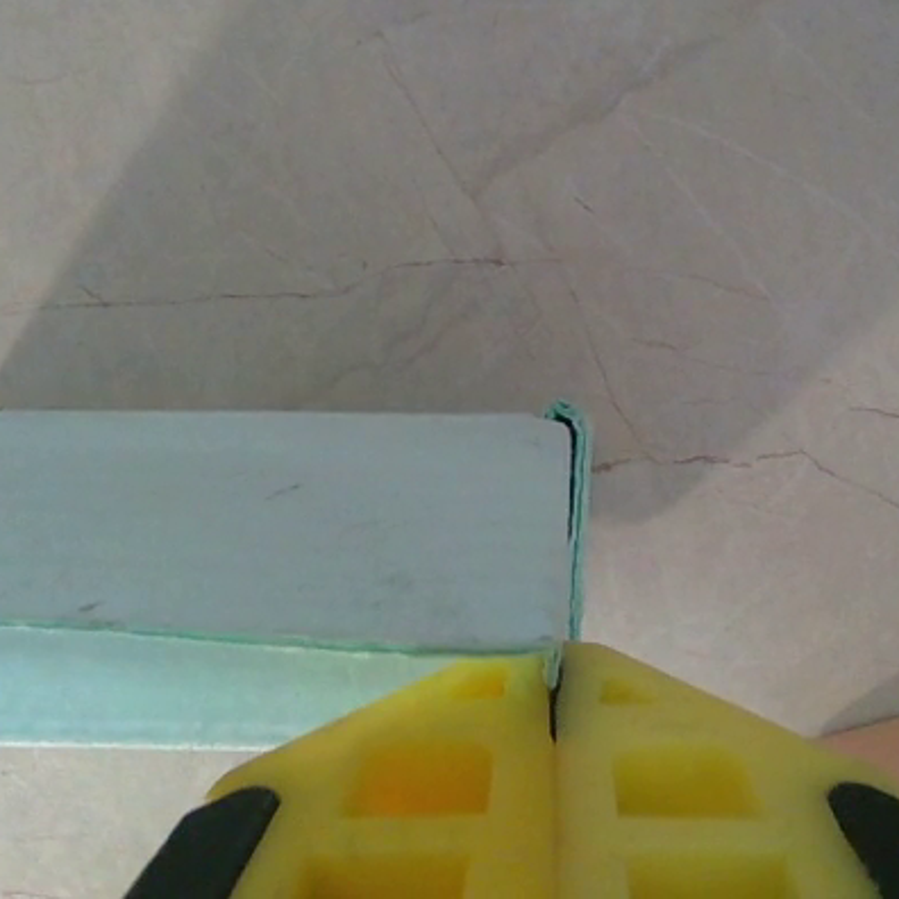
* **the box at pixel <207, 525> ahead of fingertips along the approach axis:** 11 mm.
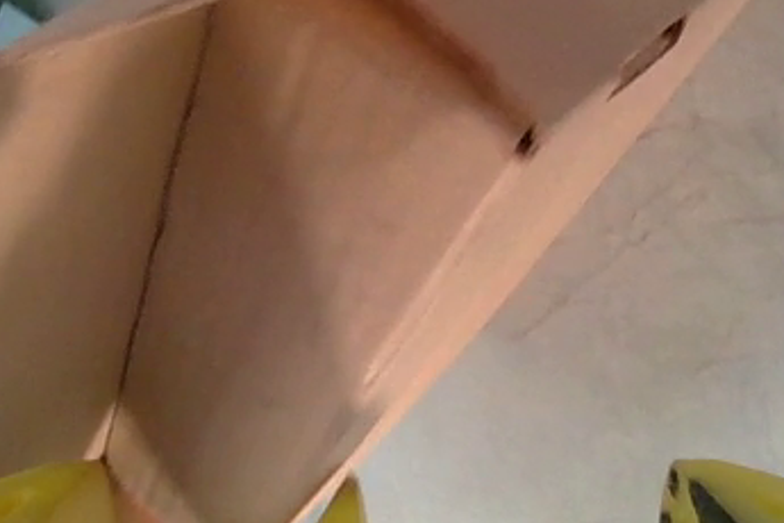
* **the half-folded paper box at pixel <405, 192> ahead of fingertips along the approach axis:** 19 mm.
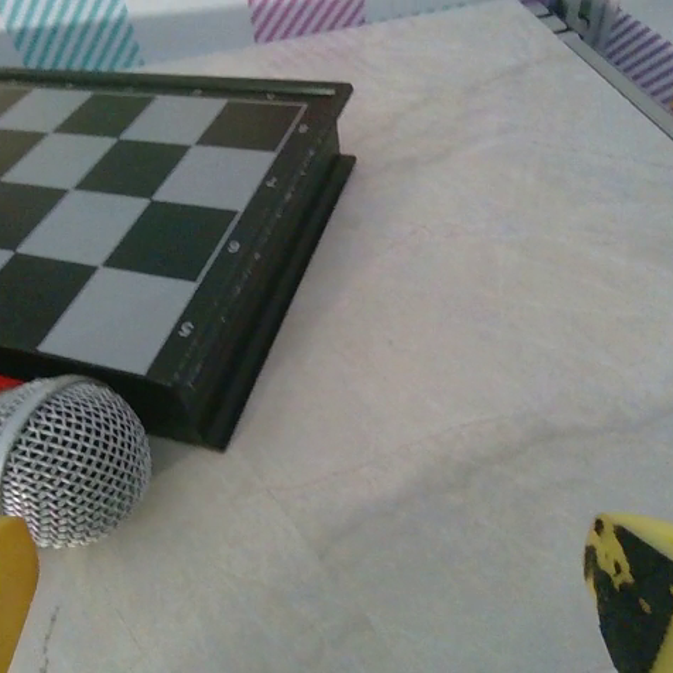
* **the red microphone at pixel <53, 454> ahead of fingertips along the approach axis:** 51 mm.
